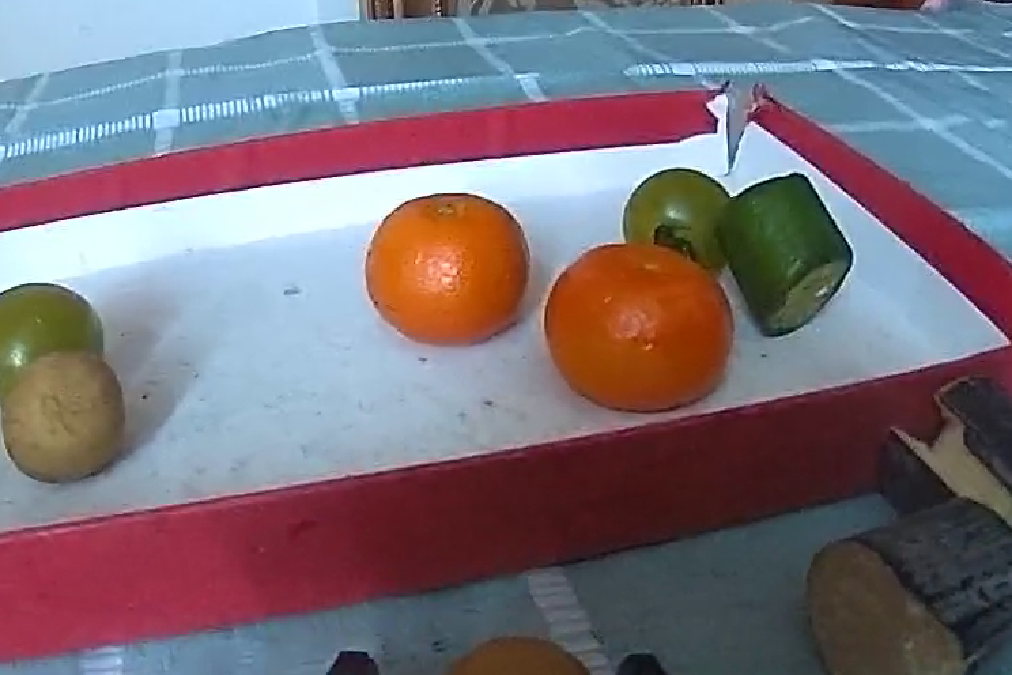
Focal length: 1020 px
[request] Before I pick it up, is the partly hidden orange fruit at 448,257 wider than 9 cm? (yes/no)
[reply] no
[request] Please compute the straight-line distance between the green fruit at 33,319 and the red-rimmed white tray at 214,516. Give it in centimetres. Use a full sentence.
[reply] As the crow flies, the green fruit at 33,319 to the red-rimmed white tray at 214,516 is 9.7 cm.
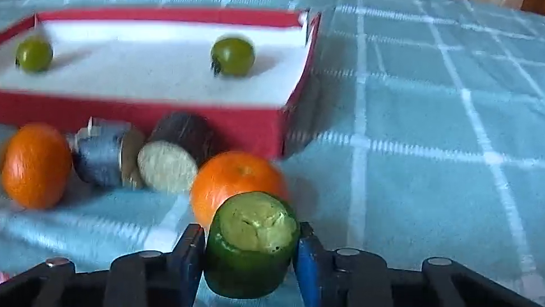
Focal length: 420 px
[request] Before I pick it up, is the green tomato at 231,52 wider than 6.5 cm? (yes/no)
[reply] no
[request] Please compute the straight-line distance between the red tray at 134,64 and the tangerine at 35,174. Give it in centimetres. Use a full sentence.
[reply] As the crow flies, the red tray at 134,64 to the tangerine at 35,174 is 19.2 cm.
